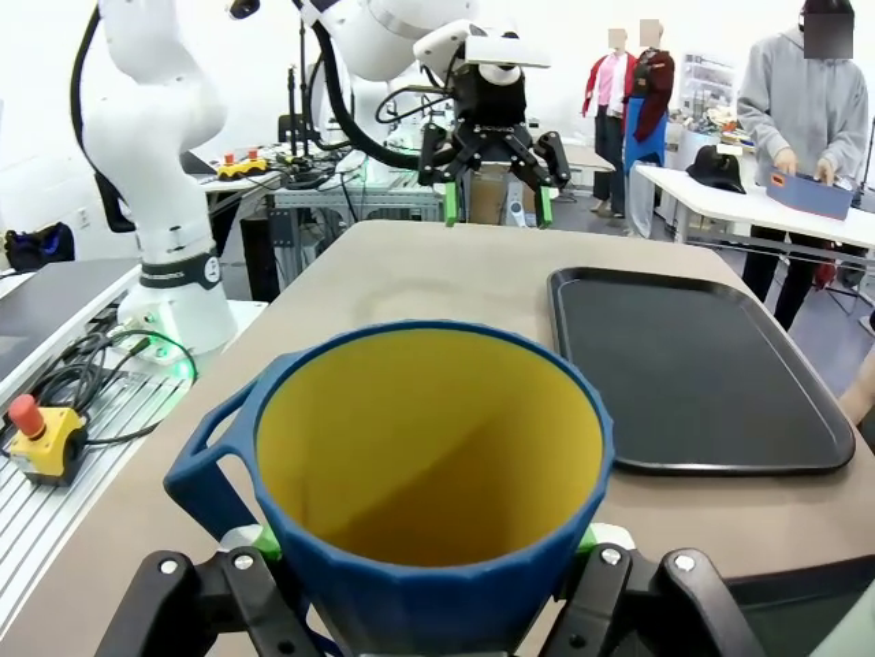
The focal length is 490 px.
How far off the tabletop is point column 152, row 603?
Its height is 6.0 in.

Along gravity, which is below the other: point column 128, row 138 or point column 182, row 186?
Point column 182, row 186 is lower.

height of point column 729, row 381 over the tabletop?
It's 0.0 in up.

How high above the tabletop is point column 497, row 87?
Its height is 8.9 in.

